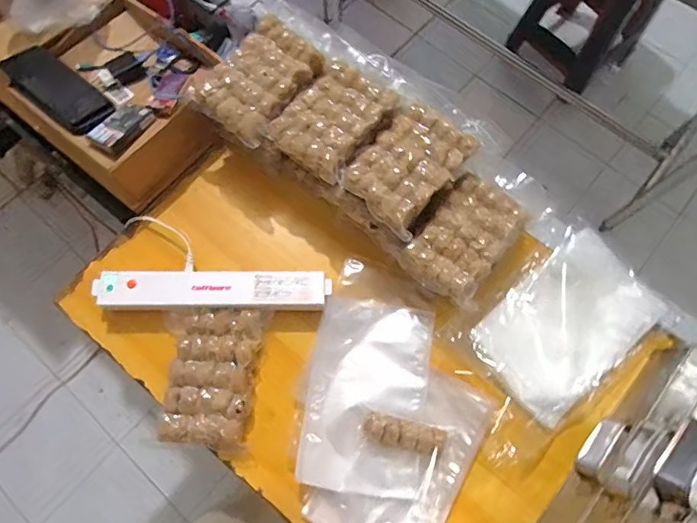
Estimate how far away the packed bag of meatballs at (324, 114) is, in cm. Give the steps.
Edges: (365, 77), (295, 163)
Real span ≈ 16.7 cm
Apparent span = √((365 − 295)² + (163 − 77)²) = 111 px
Focal length ≈ 450 px
Depth = focal length × real span / apparent span = 450 × 16.7 / 111 = 67.7 cm
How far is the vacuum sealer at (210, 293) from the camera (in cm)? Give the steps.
Edges: (90, 291), (331, 291)
Real span ≈ 37.3 cm
Apparent span = 331 − 90 = 241 px
Depth = focal length × real span / apparent span = 450 × 37.3 / 241 = 69.6 cm
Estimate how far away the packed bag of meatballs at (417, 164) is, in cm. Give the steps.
Edges: (443, 117), (370, 215)
Real span ≈ 17.7 cm
Apparent span = √((443 − 370)² + (215 − 117)²) = 122 px
Depth = focal length × real span / apparent span = 450 × 17.7 / 122 = 65.3 cm
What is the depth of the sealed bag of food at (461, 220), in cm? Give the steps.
Edges: (514, 168), (424, 288)
Real span ≈ 22.3 cm
Apparent span = √((514 − 424)² + (288 − 168)²) = 150 px
Depth = focal length × real span / apparent span = 450 × 22.3 / 150 = 66.9 cm
